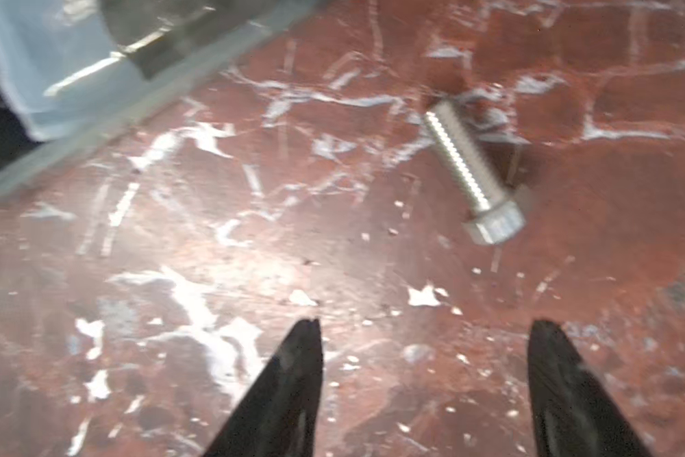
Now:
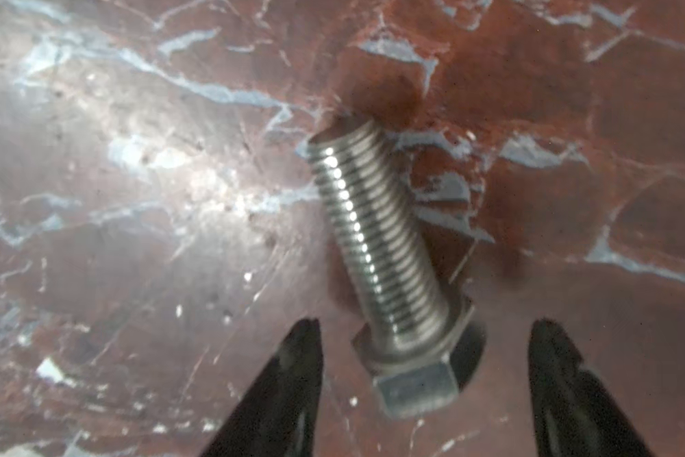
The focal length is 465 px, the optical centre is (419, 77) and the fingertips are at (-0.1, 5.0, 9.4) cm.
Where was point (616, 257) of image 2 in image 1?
[600, 132]
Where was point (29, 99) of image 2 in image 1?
[272, 134]
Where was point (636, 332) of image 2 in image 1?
[630, 176]
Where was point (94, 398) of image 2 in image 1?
[327, 310]
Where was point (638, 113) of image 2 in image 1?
[581, 46]
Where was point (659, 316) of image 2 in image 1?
[640, 162]
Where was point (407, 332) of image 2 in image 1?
[487, 201]
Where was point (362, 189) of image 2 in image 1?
[448, 132]
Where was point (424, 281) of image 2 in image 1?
[490, 174]
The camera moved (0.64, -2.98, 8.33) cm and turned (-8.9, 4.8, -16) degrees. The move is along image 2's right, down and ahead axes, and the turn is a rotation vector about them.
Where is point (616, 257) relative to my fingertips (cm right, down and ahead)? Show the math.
Same point in image 1: (600, 132)
Lens distortion: small
Corrected for the turn = (600, 132) rotated by (8.9, -4.8, 16) degrees = (544, 100)
Shift in y = 100 - 257 = -157 px
Pixels from centre = 100 - 77 = 23 px
Depth = (focal length * move down - pixels from centre * move ahead) / shift = (465 * (-2.98) - 23 * 8.33) / (-157) = (-1385.7 - 191.59) / (-157) = -1577.29 / (-157) = 10.0 cm
Right of the camera: about 4.3 cm
Down from the camera: about 3.7 cm
From the fingertips = (right, down, depth) - fingertips = (4.3, 3.7, 10.0) - (-0.1, 5.0, 9.4) = (4.4, -1.3, 0.6) cm
Between the fingers? maybe
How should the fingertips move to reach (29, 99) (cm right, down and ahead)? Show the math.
Same point in image 1: (272, 134)
Lens distortion: small
Corrected for the turn = (272, 134) rotated by (8.9, -4.8, 16) degrees = (228, 13)
Shift in x = 228 - 29 = 199 px
Pixels from centre = 228 - 419 = -191 px
Depth = (focal length * move right - pixels from centre * move ahead) / shift = (465 * 0.64 - (-191) * 8.33) / 199 = (297.6 - (-1591.03)) / 199 = 1888.63 / 199 = 9.5 cm
Right of the camera = (x - centre x) * depth / focal length = (29 - 419) * 9.5 / 465 = -8.0 cm
Down from the camera = (y - centre y) * depth / focal length = (99 - 77) * 9.5 / 465 = 0.4 cm
From the fingertips = (right, down, depth) - fingertips = (-8.0, 0.4, 9.5) - (-0.1, 5.0, 9.4) = (-7.9, -4.6, 0.1) cm
Between the fingers? no
